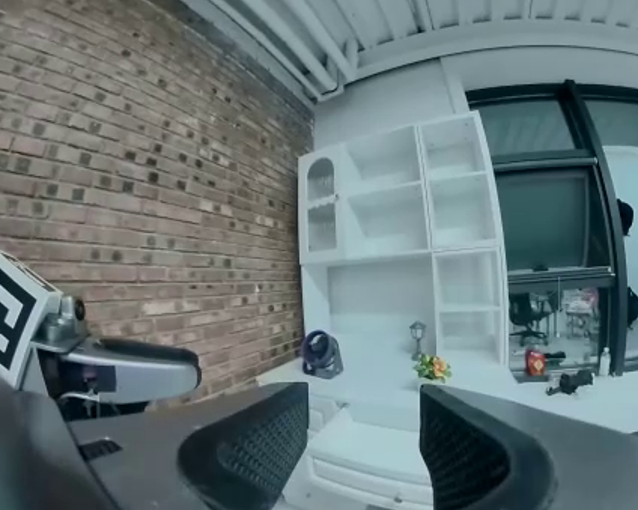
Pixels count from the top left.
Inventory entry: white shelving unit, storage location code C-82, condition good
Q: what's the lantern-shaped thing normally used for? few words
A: Giving light or decoration
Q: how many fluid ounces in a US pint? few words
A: 16 US fluid ounces
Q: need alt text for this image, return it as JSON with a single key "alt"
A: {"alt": "Wrist camera view of a white shelving unit beside a brick wall, with gripper fingers in the foreground"}
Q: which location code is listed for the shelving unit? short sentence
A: The shelving unit's location code is C-82.
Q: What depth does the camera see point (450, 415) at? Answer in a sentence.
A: It's 6.8 cm away.
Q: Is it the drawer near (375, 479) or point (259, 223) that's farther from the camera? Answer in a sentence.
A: I think point (259, 223).
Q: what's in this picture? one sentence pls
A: A gripper's two dark fingers point toward a mostly empty white hutch with a small lantern and some flowers on it, between a brick wall and dark-framed windows.
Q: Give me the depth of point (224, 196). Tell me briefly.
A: About 105.6 cm from the camera.
